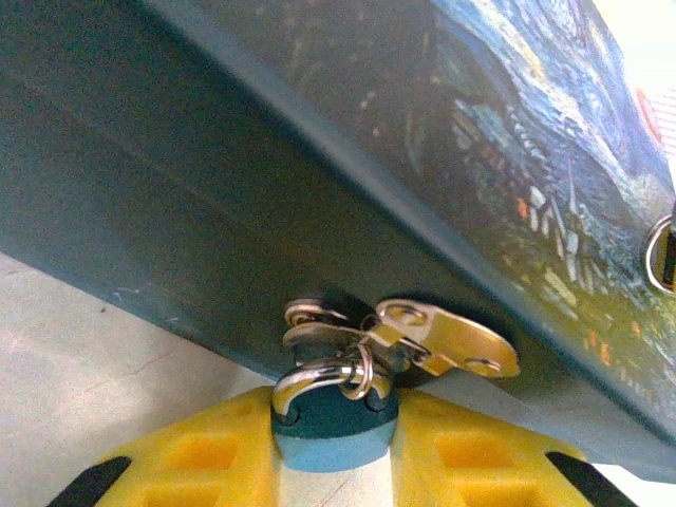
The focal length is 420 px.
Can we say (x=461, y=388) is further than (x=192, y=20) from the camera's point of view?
Yes

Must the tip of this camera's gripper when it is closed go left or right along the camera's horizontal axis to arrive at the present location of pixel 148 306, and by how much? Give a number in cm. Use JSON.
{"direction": "left", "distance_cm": 3.8}

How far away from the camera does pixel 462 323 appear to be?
0.050m

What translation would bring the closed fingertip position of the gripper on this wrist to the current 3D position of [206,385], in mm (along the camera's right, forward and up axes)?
(-30, 2, 5)

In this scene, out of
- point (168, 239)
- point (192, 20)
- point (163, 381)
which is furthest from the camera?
point (163, 381)

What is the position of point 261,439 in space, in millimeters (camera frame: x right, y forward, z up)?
(-12, 68, -31)

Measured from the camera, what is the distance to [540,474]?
0.058 metres

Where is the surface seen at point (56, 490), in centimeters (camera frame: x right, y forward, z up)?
(-4.9, 7.3, -4.2)

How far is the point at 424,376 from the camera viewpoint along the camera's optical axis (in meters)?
0.080

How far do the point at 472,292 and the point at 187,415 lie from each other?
73mm

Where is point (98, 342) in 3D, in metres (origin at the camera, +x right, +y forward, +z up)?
(-0.048, 0.085, -0.018)

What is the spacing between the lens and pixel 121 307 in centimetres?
8.8

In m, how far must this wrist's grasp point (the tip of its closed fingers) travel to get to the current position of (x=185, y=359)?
0.036

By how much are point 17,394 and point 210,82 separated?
0.074 metres

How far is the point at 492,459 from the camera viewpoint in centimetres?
6.9

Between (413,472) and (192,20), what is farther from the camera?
(413,472)

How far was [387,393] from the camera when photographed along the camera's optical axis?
0.259ft

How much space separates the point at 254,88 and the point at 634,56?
2.261ft

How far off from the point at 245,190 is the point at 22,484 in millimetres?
69

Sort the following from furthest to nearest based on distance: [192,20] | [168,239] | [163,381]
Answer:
1. [163,381]
2. [168,239]
3. [192,20]

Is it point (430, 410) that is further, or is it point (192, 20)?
point (430, 410)

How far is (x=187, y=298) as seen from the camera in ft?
0.249

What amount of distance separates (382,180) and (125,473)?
0.055m

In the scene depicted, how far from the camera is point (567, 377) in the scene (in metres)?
0.054

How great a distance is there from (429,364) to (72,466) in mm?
67

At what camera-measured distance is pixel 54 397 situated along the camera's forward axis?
0.254 feet
